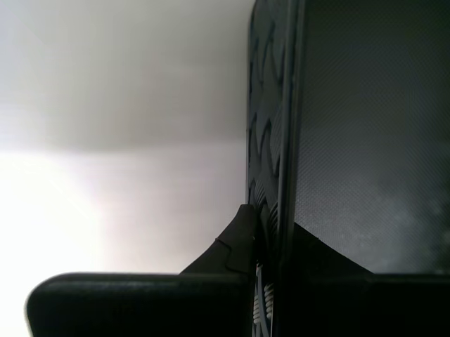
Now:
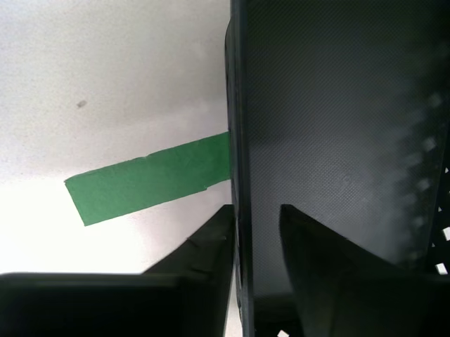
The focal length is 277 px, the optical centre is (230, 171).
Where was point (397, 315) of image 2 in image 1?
on the gripper
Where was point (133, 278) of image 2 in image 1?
on the gripper
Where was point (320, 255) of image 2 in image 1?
on the gripper
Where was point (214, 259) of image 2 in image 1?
on the gripper
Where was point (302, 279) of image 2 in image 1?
on the gripper
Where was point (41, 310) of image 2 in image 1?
on the gripper
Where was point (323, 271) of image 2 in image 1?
on the gripper
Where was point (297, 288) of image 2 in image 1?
on the gripper
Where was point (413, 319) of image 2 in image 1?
on the gripper
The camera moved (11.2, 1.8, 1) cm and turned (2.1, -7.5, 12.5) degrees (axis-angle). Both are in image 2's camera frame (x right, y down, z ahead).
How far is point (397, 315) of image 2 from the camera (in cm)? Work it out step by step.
Match in image 1: it moves with the camera, so can't triangulate
Depth: about 4.2 cm
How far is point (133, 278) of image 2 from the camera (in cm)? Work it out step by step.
Match in image 1: it moves with the camera, so can't triangulate
Depth: about 3.4 cm
